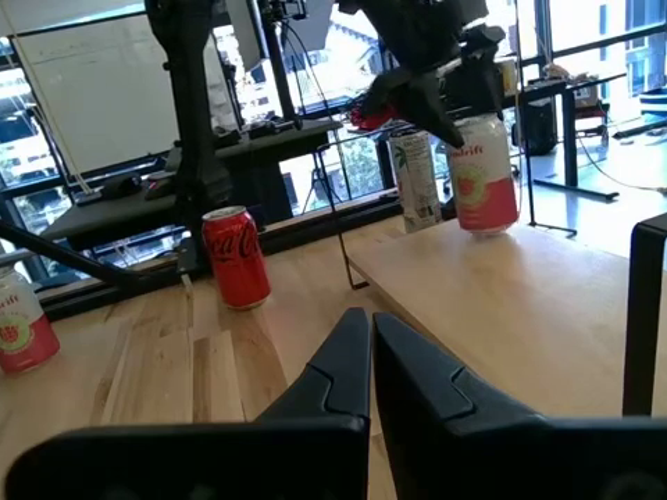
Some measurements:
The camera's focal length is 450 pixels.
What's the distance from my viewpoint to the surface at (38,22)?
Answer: That's 2710 millimeters.
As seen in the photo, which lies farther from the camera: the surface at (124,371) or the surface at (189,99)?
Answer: The surface at (189,99) sits farther back.
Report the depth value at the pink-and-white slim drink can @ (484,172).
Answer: Around 478 millimeters.
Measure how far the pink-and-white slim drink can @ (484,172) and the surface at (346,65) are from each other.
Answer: Approximately 3045 millimeters.
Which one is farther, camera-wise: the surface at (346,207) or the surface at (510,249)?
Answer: It would be the surface at (346,207).
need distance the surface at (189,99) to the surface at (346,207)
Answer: Estimated: 344 millimeters.
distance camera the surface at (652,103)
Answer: Roughly 4187 millimeters.
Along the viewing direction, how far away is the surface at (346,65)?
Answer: It's 3254 millimeters away.
